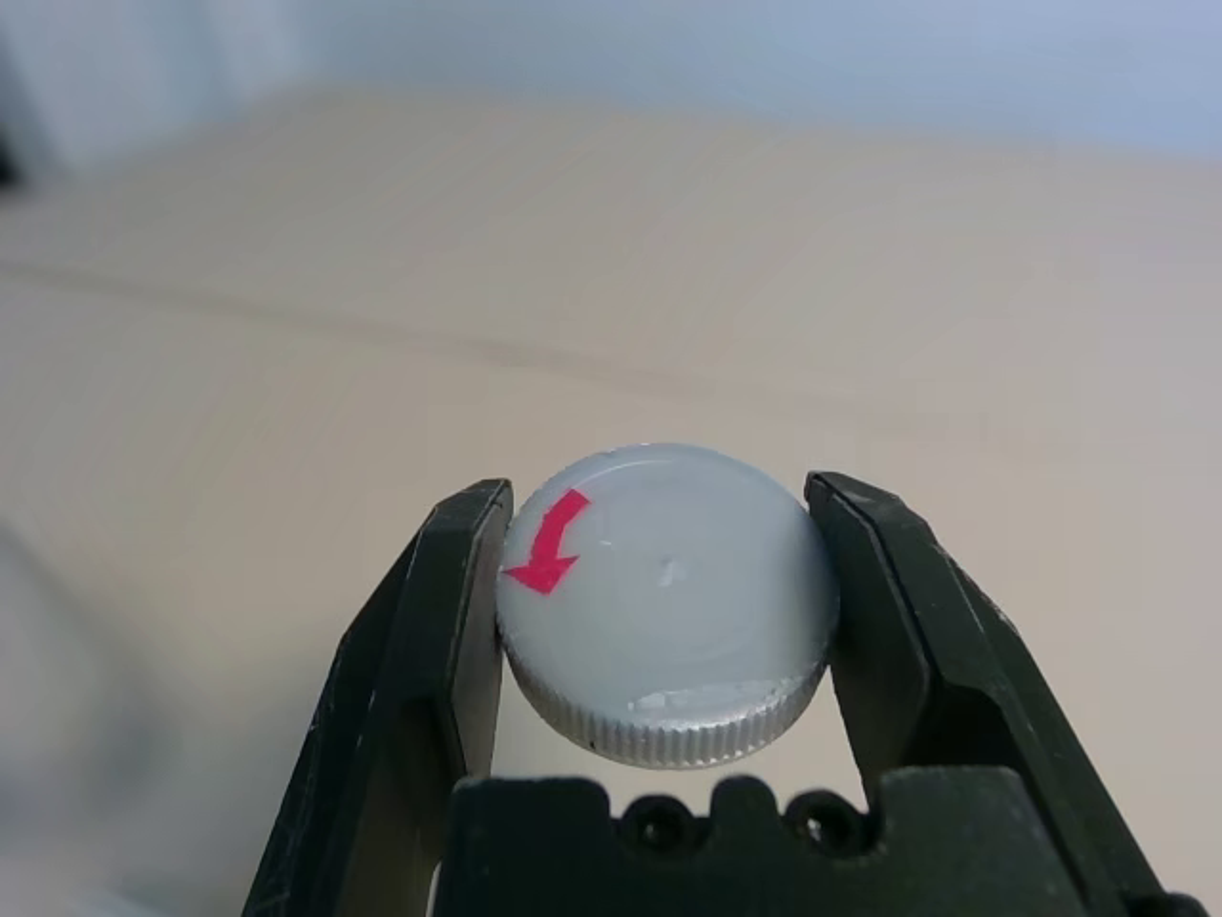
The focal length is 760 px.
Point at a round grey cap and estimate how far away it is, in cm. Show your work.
Position in the image: (669, 598)
Opposite edges: (497, 606), (837, 606)
Span in the image = 837 - 497 = 340 px
Physical span ≈ 4.6 cm
Distance = focal length × physical span / span in the image = 760 × 4.6 / 340 = 10.3 cm
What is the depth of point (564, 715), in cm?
9.3
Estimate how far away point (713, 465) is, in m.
0.120
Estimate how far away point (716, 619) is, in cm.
9.9
